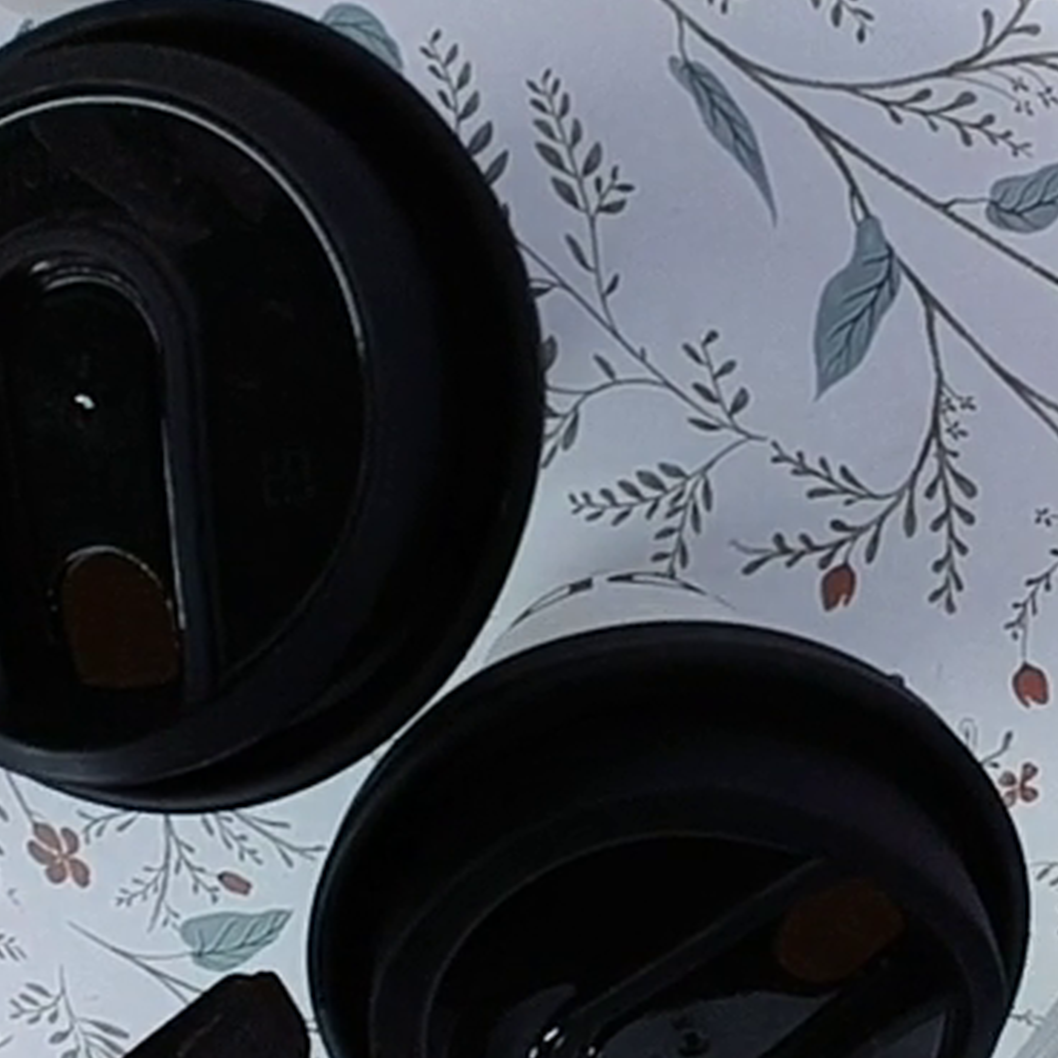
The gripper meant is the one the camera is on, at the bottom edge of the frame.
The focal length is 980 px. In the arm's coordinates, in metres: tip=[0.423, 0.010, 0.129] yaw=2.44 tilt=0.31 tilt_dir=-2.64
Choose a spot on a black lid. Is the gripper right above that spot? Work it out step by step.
Black lid: at (671, 924)
Going straight down, the gripper lands at: (682, 1025)
Gap right in the image ~ -0.001 m
Gap up in the image ~ 0.014 m
Image right, in the arm's axes = (cos(yaw), sin(yaw)) = (cos(2.44), sin(2.44)) = (-0.764, 0.645)
Image up, in the arm's axes = (-sin(yaw), cos(yaw)) = (-0.645, -0.764)
Move = gap right * image right + gap up * image up = -0.001 * (-0.764, 0.645) + 0.014 * (-0.645, -0.764) = (-0.008, -0.011) m
New position = tip + move = (0.423, 0.010) + (-0.008, -0.011) = (0.415, -0.001) m
Length of the move = sqrt((-0.008)**2 + (-0.011)**2) = 0.014 m
Lined up (within 0.02 m)? 0.014 < 0.02, so yes
